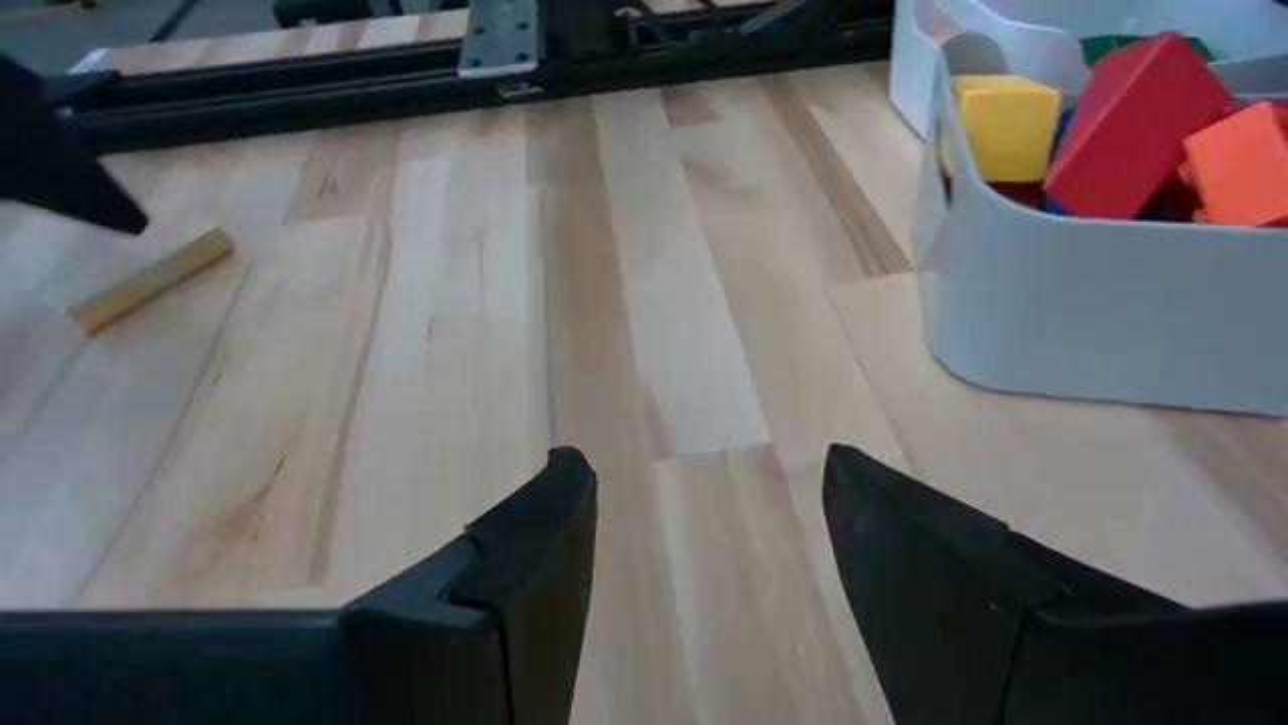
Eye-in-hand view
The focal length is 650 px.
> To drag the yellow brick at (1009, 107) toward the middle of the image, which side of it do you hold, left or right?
left
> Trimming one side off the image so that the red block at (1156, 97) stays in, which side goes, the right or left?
left
